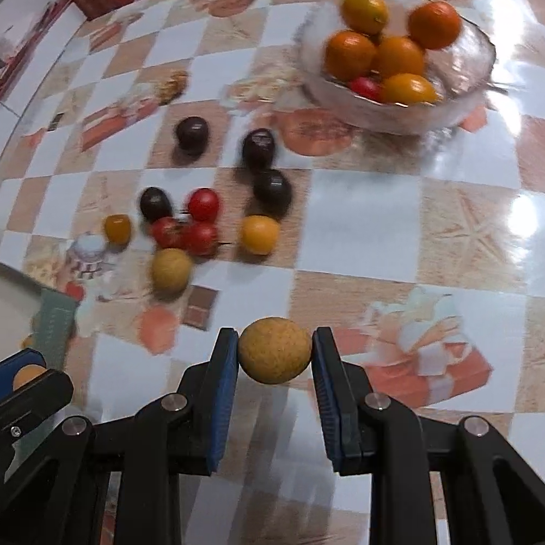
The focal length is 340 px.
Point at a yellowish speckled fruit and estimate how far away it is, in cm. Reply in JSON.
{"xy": [274, 346], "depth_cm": 10.9}
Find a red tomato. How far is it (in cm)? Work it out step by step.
Location: (204, 203)
Endpoints: (187, 205), (220, 205)
Span in pixels = 220 - 187 = 33 px
True span ~ 2.0 cm
Distance = focal length * true span / span in pixels = 340 * 2.0 / 33 = 20.6 cm
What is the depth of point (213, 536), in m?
0.148
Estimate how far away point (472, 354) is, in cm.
14.5
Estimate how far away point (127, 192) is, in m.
0.240
